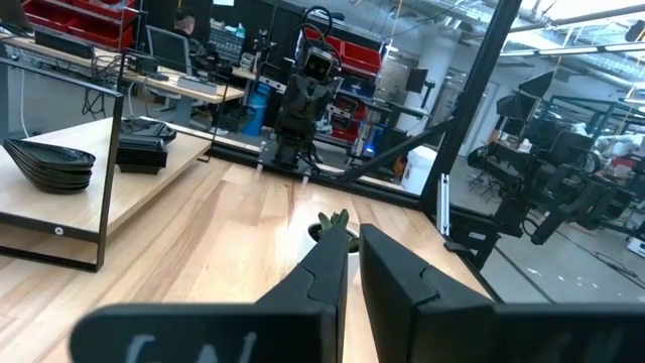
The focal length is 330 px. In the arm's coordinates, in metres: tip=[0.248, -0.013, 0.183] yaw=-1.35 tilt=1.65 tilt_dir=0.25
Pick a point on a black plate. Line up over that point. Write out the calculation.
Black plate: at (58, 157)
Where the gripper would land: below the image
Error right in the image ≈ -0.279 m
Error up in the image ≈ 0.241 m
Image right, in the arm's axes = (cos(yaw), sin(yaw)) = (cos(-1.35), sin(-1.35)) = (0.219, -0.976)
Image up, in the arm's axes = (-sin(yaw), cos(yaw)) = (0.976, 0.219)
Move = error right × image right + error up × image up = -0.279 × (0.219, -0.976) + 0.241 × (0.976, 0.219) = (0.174, 0.325) m
Target = tip + move = (0.248, -0.013) + (0.174, 0.325) = (0.422, 0.312) m
Length of the move = √(0.174² + 0.325²) = 0.369 m
Lined up to begin with (within 0.02 m)? 0.369 ≥ 0.02, so no
